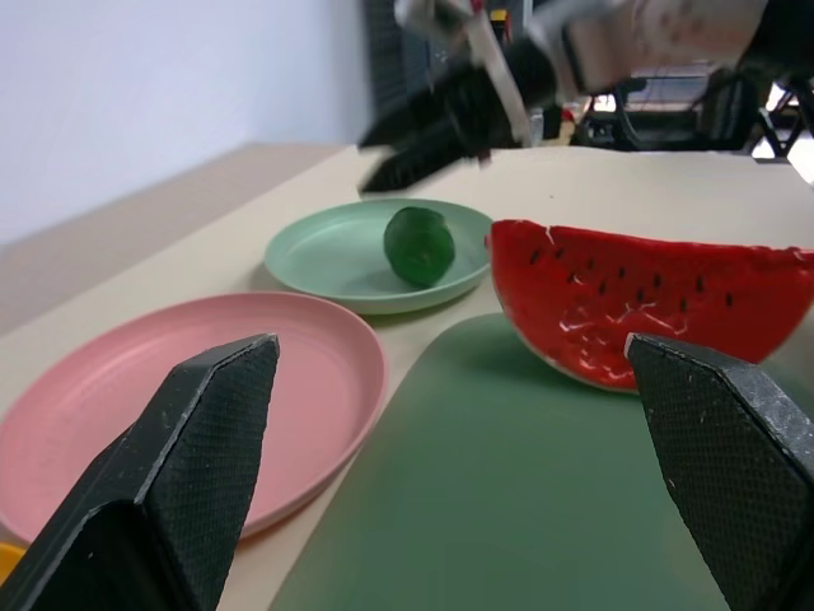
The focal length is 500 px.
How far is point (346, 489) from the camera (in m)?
0.228
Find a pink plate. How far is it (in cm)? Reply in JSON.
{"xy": [74, 410], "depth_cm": 27.6}
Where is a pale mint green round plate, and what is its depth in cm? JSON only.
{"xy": [326, 255], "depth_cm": 43.8}
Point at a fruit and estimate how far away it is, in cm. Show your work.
Position in the image: (420, 247)
Endpoints: (384, 247), (454, 247)
Size in the image = 454 - 384 = 70 px
True size: about 5.3 cm
Distance = focal length * true size / size in the image = 500 * 5.3 / 70 = 37.9 cm
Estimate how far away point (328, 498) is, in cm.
22.5
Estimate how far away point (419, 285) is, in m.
0.384
